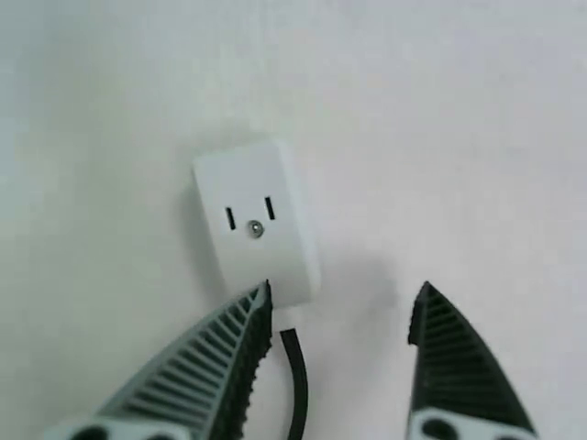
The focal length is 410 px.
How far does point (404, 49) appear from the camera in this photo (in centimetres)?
14.3

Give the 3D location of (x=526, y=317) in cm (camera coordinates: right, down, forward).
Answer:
(7.9, 3.3, 14.2)

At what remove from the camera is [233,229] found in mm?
143

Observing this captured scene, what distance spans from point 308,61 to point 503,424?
0.398 ft

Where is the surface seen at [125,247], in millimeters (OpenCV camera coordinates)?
(-63, 11, 154)

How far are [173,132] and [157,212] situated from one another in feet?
0.098

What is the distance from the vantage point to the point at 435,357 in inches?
3.71

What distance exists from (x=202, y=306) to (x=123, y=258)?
0.114 ft

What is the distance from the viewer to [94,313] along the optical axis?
0.155m

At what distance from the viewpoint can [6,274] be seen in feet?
0.518

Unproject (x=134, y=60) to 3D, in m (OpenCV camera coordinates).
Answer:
(-0.059, -0.058, 0.152)

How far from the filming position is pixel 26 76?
156 millimetres

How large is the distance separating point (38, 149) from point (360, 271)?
0.128 meters

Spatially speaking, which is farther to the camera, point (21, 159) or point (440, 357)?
point (21, 159)

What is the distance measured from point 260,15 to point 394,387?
140 mm

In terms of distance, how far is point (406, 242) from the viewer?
0.476 feet

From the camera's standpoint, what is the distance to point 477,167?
142 mm

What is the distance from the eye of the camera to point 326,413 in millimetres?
148

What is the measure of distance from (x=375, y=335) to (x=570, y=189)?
0.082 metres

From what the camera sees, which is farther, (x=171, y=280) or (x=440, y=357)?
(x=171, y=280)

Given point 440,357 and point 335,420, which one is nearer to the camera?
point 440,357
